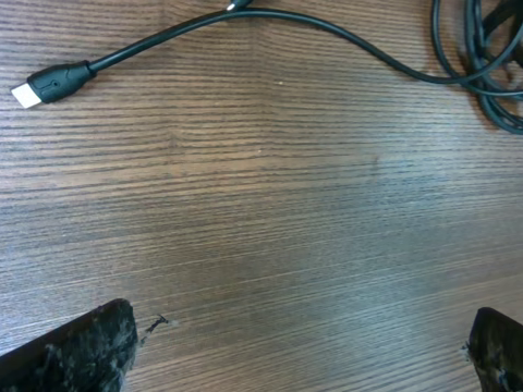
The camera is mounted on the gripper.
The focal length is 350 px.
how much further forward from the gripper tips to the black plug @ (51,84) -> ~56 mm
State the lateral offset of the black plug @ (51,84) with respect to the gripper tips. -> left: 89 mm
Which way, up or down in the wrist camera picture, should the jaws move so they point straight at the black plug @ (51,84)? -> up
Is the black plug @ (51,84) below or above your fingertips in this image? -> above
